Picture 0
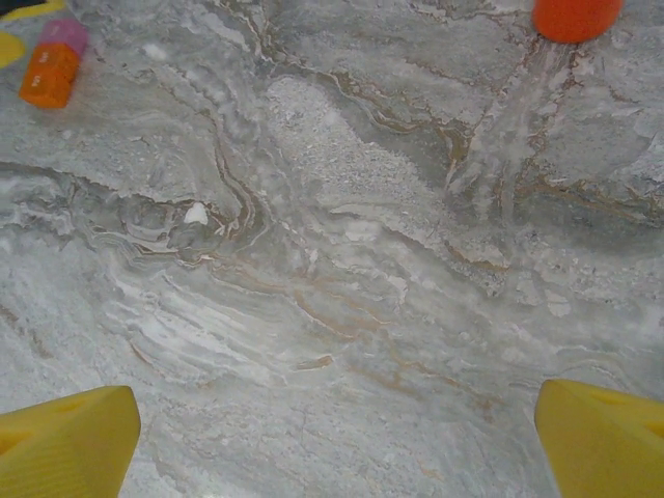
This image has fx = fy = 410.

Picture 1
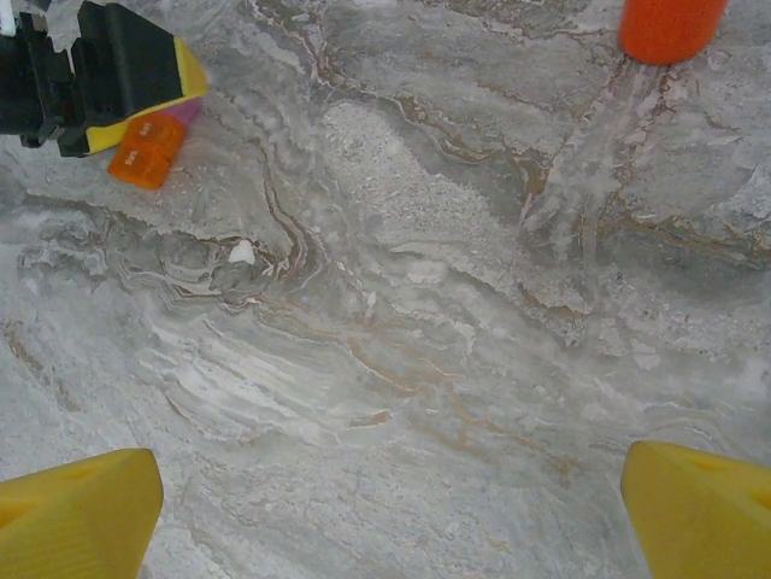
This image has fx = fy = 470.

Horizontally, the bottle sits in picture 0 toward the right.
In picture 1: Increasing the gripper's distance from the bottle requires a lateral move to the left.
